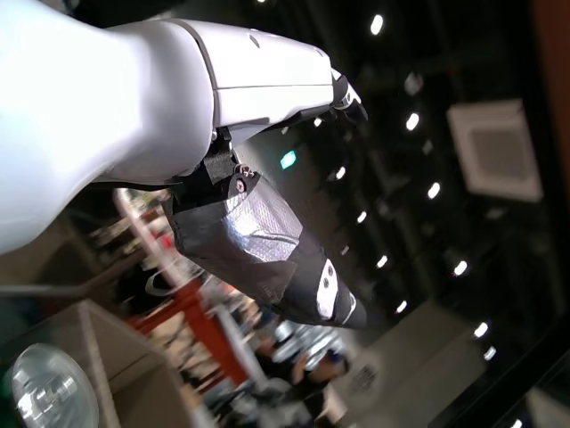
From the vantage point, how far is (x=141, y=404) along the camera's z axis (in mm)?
427

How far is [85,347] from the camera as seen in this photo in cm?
28.7

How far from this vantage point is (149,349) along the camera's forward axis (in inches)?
16.58

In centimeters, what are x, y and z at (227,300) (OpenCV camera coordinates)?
(-32.4, 42.3, 174.7)

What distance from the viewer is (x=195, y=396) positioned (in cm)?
147.5

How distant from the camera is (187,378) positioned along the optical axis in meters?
1.567

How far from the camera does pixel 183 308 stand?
4.226ft

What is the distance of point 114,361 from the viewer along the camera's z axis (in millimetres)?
389

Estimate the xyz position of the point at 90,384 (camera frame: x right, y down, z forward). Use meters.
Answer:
(-0.154, 0.130, 0.266)

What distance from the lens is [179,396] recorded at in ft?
1.408

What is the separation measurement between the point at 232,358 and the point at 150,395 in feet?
3.190

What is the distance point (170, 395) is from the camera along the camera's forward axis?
43.1 cm

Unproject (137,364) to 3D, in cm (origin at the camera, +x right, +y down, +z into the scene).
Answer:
(-18.8, 18.1, 42.4)
